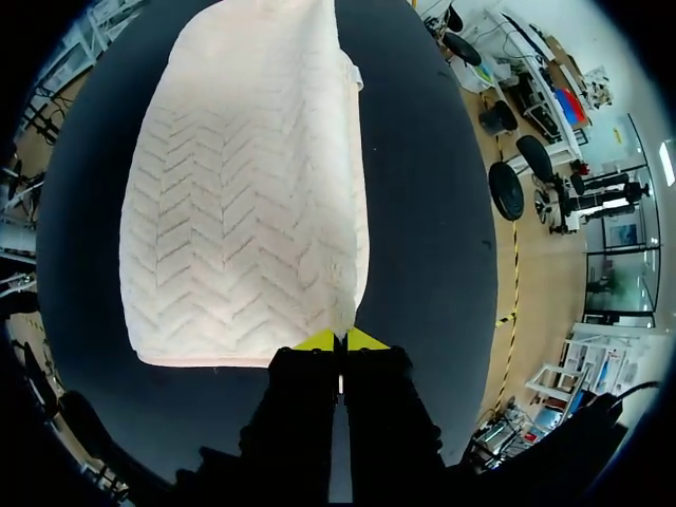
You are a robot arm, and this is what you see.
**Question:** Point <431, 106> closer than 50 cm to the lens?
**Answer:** yes

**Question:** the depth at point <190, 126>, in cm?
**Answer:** 13.1

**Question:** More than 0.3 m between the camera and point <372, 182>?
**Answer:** no

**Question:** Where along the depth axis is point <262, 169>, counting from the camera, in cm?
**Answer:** 14.7

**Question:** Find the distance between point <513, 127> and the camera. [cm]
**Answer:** 96.9

